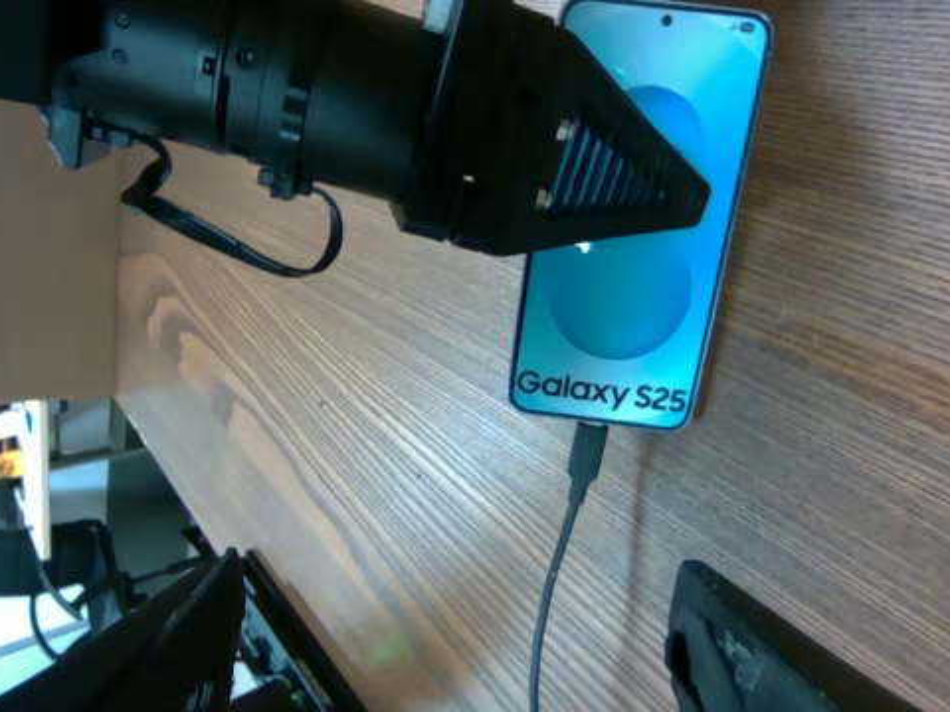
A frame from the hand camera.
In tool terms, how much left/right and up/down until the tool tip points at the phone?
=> right: 2.0 inches and up: 0.0 inches
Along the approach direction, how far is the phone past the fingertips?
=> approx. 5.0 inches
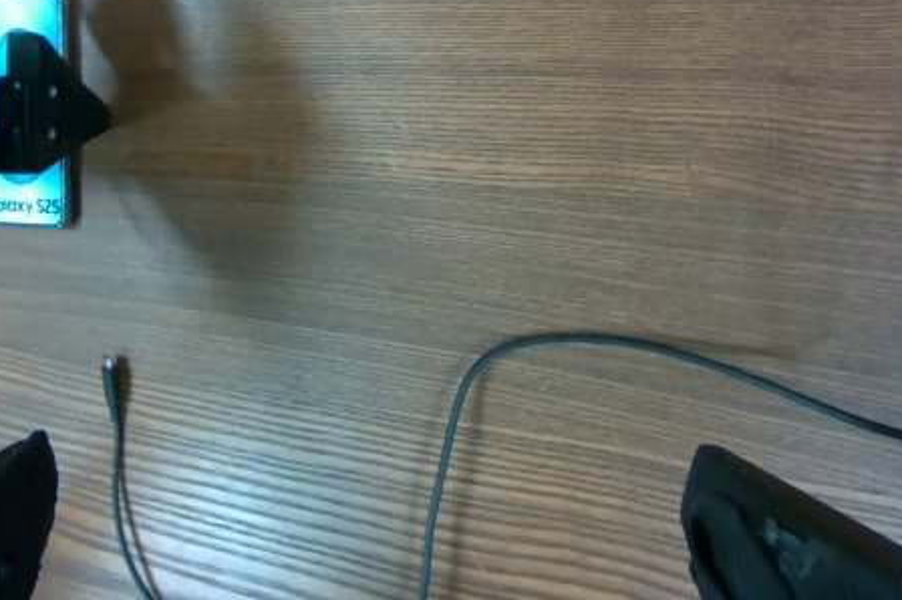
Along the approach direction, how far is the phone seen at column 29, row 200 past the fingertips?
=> approx. 11.7 inches
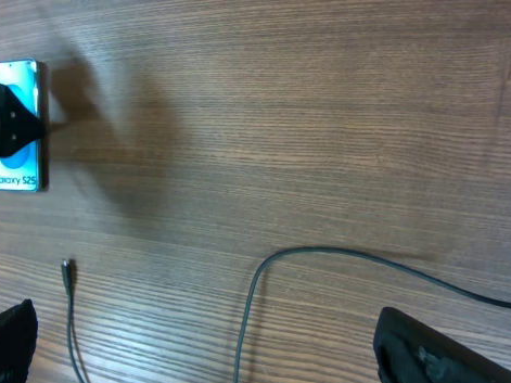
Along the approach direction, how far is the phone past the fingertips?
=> approx. 11.6 inches
